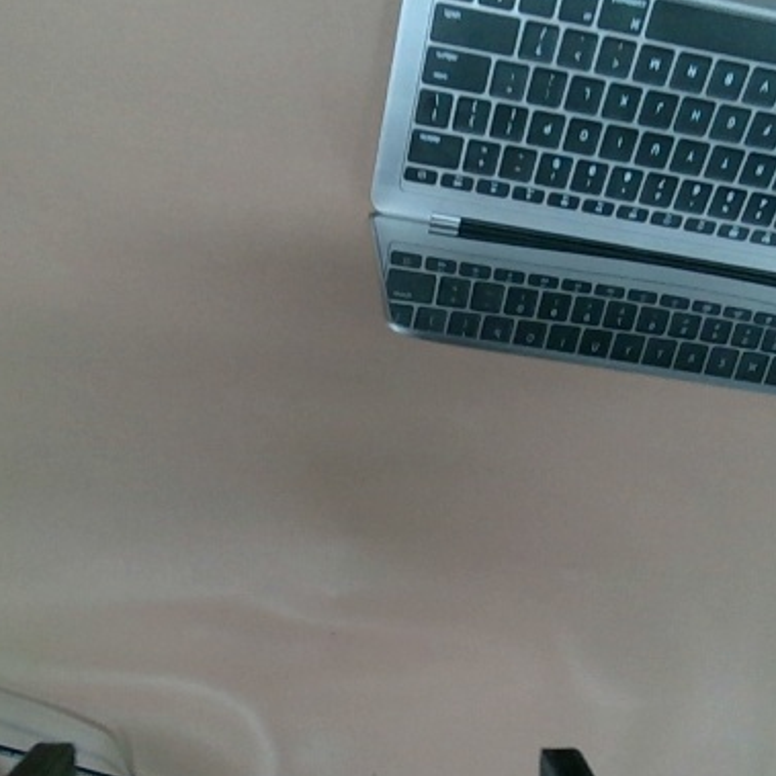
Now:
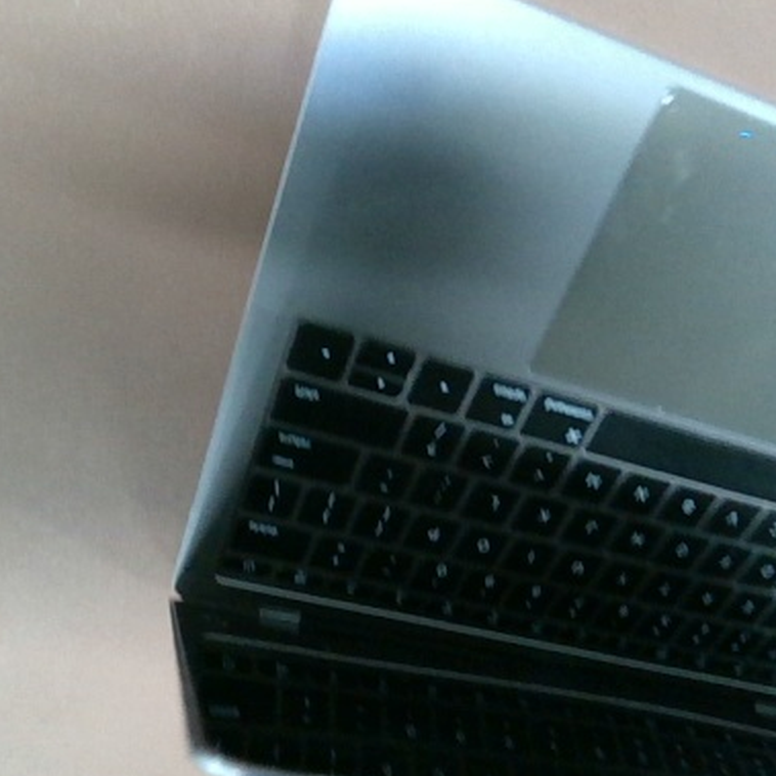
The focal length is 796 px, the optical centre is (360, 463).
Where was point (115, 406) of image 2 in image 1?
[329, 49]
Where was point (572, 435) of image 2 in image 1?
[635, 24]
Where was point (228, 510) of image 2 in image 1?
[405, 125]
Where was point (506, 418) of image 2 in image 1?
[587, 16]
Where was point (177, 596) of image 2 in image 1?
[374, 207]
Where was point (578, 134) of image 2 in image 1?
out of view
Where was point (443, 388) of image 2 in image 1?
out of view
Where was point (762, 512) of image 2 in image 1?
out of view
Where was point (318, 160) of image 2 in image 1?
out of view
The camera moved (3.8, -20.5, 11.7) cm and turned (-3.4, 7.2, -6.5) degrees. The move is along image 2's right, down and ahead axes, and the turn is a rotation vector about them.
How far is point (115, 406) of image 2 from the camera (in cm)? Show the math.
In image 1: (329, 49)
Lens distortion: small
With the camera's turn undone = (329, 49) rotated by (3.4, -7.2, 6.5) degrees = (277, -24)
Parallax in y = -24 − 406 = -430 px
Pixels from centre = -24 − 463 = -487 px
Depth = (focal length × move down − pixels from centre × move ahead) ÷ parallax = (796 × (-20.5) − (-487) × 11.7) ÷ (-430) = (-16318 − (-5697.9)) ÷ (-430) = -10620.1 ÷ (-430) = 24.7 cm
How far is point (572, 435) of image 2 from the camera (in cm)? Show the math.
In image 1: (635, 24)
Lens distortion: small
With the camera's turn undone = (635, 24) rotated by (3.4, -7.2, 6.5) degrees = (584, 8)
Parallax in y = 8 − 435 = -427 px
Pixels from centre = 8 − 463 = -455 px
Depth = (focal length × move down − pixels from centre × move ahead) ÷ parallax = (796 × (-20.5) − (-455) × 11.7) ÷ (-427) = (-16318 − (-5323.5)) ÷ (-427) = -10994.5 ÷ (-427) = 25.7 cm
